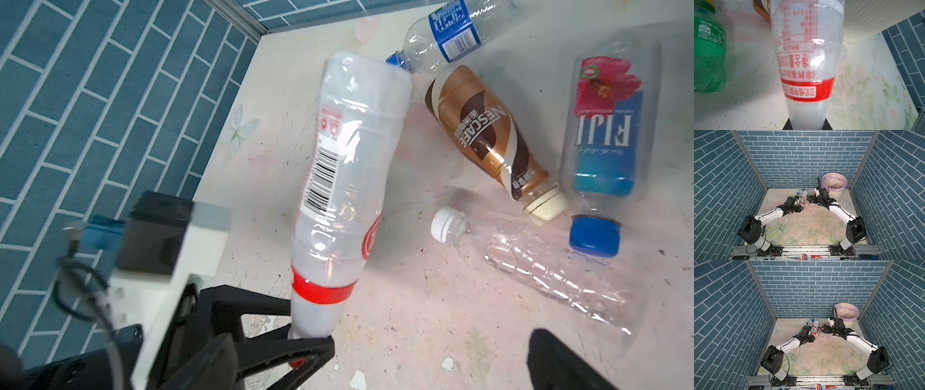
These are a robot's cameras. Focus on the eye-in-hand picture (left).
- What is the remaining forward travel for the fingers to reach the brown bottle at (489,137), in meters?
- 0.193 meters.
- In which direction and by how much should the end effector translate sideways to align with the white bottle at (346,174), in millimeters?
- Left by 17 millimeters.
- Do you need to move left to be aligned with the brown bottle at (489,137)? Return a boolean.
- False
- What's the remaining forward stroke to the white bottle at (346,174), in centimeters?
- 9.4 centimeters.
